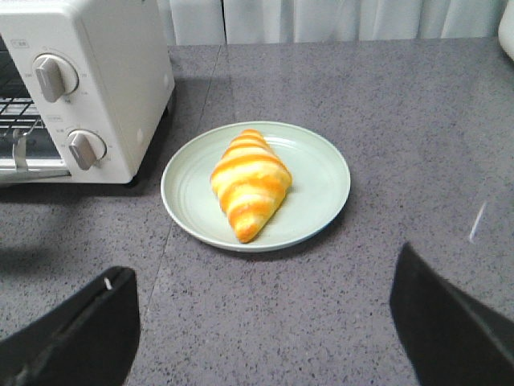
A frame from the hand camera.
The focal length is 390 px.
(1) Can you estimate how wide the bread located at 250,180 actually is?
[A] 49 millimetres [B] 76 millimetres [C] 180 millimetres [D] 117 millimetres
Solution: B
